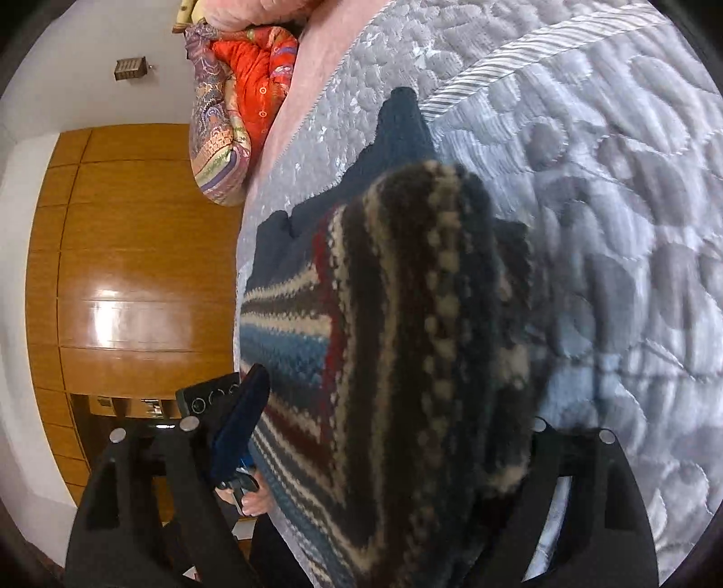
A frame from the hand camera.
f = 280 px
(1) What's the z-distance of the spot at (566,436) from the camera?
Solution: ~7.1 cm
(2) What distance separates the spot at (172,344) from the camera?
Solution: ~165.3 cm
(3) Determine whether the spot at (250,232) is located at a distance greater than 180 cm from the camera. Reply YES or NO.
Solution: NO
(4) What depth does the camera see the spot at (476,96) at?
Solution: ~10.2 cm
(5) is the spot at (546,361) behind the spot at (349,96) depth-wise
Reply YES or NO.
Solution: NO
